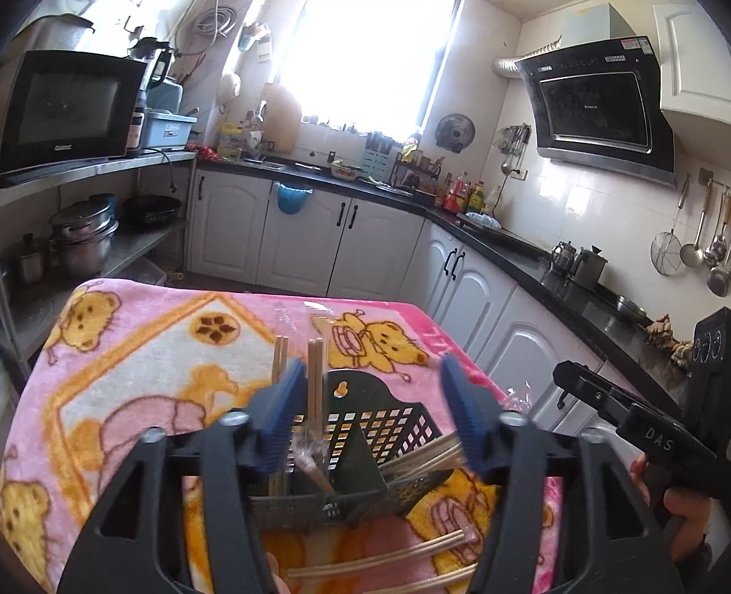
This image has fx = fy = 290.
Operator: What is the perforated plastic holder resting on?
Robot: The pink bear-patterned blanket
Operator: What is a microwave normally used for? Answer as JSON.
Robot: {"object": "microwave", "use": "heating food"}
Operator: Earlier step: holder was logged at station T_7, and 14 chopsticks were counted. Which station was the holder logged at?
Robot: Station T_7
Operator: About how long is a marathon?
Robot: A marathon is about 42.2 kilometres long.
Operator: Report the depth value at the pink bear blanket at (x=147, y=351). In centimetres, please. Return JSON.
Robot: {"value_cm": 34.0}
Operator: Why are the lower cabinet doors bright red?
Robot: The lower cabinet doors are white, not red.
